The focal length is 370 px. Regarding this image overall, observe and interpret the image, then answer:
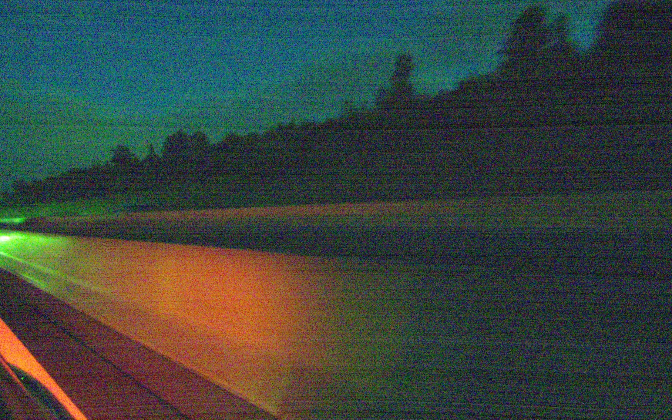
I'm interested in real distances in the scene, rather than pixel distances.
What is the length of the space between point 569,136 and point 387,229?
28740 mm

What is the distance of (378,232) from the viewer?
4.45m

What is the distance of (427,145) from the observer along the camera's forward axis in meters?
36.1

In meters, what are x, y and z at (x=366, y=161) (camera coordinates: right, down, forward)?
(3.36, -5.17, 40.15)

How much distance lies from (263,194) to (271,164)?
599 centimetres

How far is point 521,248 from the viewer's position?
3.27 m

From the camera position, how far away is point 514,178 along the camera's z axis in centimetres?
2539

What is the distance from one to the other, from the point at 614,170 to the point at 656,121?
20.5ft

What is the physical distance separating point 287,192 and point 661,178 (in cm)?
3181

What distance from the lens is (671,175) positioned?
63.5 ft

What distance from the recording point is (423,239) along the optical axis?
4.04 m

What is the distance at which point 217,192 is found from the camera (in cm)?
5458

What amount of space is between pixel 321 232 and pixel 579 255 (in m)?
3.06

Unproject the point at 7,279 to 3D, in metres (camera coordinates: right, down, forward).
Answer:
(-8.51, 1.75, 9.58)

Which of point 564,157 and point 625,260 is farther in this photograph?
point 564,157

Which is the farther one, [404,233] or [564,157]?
[564,157]

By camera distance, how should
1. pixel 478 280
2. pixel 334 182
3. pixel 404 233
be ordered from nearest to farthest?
pixel 478 280, pixel 404 233, pixel 334 182

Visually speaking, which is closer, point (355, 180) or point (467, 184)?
point (467, 184)

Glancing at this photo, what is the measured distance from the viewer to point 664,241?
2763mm

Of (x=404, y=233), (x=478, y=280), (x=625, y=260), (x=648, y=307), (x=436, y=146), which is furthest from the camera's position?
(x=436, y=146)

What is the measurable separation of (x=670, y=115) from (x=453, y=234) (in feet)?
97.2

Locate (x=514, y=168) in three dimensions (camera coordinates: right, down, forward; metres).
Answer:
(12.83, -2.89, 26.53)

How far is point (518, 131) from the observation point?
30993 millimetres
